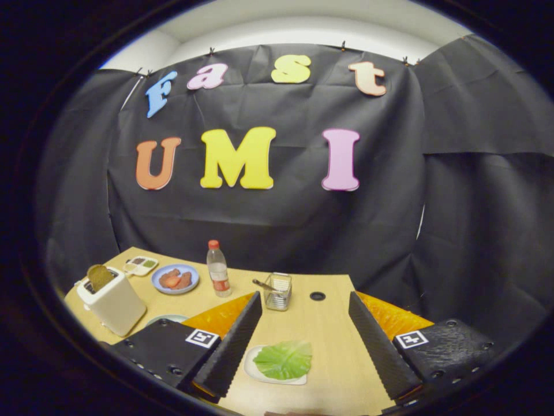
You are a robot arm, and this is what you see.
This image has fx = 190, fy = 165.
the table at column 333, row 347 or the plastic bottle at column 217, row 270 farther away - the plastic bottle
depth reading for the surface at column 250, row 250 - 866 millimeters
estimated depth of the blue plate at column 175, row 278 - 591 millimeters
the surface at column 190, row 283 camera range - 593 millimeters
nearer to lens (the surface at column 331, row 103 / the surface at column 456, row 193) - the surface at column 456, row 193
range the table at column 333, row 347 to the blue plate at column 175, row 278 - 604 millimeters
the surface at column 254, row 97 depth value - 732 millimeters
